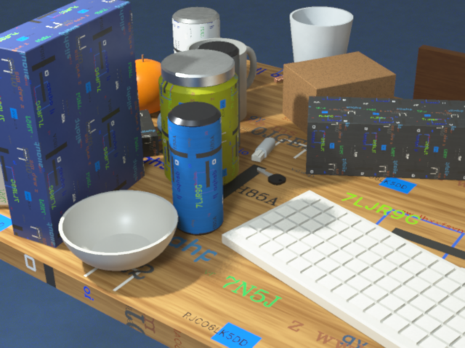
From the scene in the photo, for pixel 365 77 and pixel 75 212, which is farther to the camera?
pixel 365 77

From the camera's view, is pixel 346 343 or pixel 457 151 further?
pixel 457 151

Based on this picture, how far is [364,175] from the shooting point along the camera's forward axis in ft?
2.95

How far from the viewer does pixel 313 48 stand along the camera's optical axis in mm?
1056

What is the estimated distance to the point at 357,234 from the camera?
766 mm

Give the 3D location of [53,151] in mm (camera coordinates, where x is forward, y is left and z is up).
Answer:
(742, 175, 22)

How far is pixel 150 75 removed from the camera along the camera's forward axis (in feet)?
3.34

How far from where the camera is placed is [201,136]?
73.7cm

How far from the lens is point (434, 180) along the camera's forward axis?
89.1 cm

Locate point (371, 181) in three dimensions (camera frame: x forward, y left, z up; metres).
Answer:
(0.891, -0.163, -0.009)

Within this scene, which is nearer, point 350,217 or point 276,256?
point 276,256

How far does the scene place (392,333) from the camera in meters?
0.64

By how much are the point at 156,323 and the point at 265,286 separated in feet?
0.36

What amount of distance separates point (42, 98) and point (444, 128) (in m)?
0.44

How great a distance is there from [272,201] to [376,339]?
0.812ft

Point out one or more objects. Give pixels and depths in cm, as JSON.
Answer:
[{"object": "box", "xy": [67, 113], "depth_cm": 74.9}, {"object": "key", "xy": [273, 177], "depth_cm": 89.6}]

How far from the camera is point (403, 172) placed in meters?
0.89

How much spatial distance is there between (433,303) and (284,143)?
36.3cm
